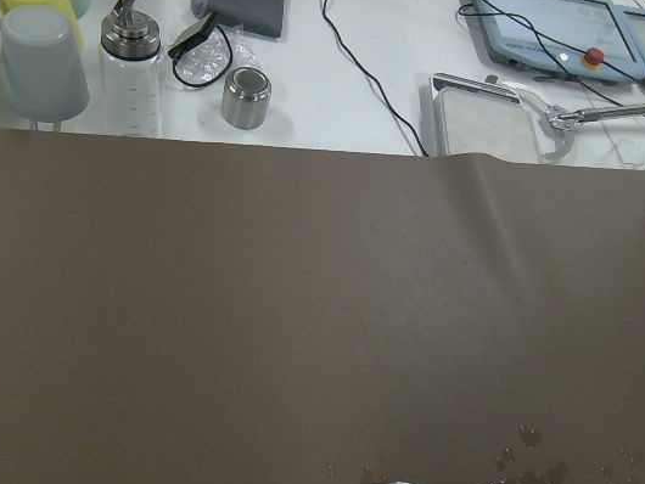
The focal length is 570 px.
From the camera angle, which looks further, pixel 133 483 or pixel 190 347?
pixel 190 347

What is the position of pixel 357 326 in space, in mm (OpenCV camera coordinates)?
(30, 72, 482)

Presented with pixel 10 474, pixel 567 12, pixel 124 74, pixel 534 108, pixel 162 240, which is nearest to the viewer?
pixel 10 474

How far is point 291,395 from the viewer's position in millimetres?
433

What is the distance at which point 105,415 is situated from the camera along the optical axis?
15.33 inches

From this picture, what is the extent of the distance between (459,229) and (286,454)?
0.29m

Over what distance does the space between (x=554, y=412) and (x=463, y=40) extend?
0.66 m

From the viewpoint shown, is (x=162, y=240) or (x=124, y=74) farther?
(x=124, y=74)

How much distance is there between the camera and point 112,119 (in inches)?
22.17

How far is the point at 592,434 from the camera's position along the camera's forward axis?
48.5 centimetres

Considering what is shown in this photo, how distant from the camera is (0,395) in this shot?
1.241 ft

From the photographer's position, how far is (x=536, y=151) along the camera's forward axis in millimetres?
777

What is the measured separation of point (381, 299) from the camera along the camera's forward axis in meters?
0.50

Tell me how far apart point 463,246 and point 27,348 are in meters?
0.39

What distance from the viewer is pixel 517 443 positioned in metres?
0.46

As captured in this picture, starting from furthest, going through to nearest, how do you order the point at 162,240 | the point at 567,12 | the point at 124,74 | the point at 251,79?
the point at 567,12
the point at 251,79
the point at 124,74
the point at 162,240

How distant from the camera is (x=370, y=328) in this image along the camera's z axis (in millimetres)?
484

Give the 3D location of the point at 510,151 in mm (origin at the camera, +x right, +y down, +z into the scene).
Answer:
(250, -120, 762)

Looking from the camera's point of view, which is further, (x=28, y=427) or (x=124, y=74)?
(x=124, y=74)

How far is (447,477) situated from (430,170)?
1.018 feet

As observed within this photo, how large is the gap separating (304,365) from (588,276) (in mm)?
322

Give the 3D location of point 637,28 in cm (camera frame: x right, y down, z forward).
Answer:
(57.9, -39.3, 106.2)

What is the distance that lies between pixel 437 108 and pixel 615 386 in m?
0.43
